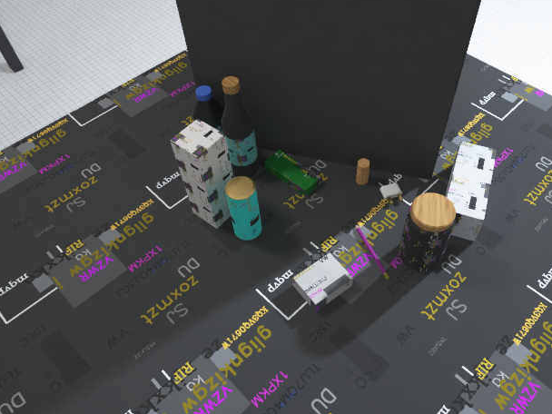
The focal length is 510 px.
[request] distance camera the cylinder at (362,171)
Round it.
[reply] 100 centimetres from the camera.
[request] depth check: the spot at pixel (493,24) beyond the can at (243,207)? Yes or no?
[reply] Yes.
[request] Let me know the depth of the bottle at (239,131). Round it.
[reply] I'd estimate 95 centimetres.
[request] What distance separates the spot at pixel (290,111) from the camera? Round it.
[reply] Approximately 100 centimetres.
